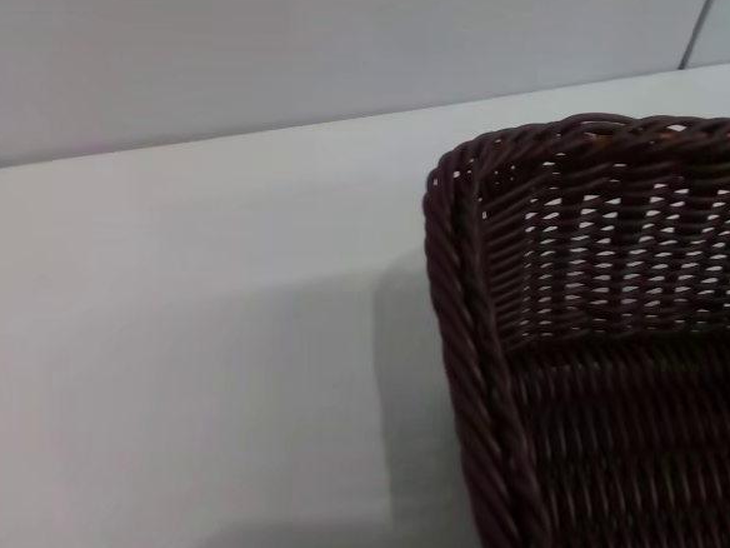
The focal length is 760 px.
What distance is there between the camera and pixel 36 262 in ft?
1.527

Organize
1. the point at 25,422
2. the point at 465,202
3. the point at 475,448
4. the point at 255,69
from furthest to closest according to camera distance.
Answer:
the point at 255,69, the point at 25,422, the point at 465,202, the point at 475,448

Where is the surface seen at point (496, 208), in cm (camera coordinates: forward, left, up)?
(34.8, -6.0, 3.0)

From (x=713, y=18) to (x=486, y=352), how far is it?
0.416m

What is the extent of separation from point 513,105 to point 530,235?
22.5 cm

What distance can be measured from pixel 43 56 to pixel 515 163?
0.972ft

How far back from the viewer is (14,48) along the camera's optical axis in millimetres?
451

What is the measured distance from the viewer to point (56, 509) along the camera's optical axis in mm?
368

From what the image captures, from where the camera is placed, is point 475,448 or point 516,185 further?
point 516,185

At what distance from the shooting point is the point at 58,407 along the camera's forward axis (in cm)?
40.2

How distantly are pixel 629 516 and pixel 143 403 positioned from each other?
25.0 centimetres

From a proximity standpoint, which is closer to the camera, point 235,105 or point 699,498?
point 699,498

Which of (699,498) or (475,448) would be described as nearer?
(475,448)

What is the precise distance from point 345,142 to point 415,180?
0.062 m

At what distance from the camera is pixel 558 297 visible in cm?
40.8

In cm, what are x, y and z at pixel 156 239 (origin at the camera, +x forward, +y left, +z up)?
(48.0, 13.1, 2.2)

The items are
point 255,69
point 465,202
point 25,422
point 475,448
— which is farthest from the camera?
point 255,69

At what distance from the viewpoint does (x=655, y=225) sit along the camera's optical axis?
384 millimetres

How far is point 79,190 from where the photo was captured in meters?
0.506

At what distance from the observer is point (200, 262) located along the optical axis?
0.469m

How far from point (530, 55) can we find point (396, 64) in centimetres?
9.9

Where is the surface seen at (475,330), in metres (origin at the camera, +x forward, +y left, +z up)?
(0.276, -0.040, -0.021)

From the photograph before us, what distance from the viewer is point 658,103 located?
0.567 meters
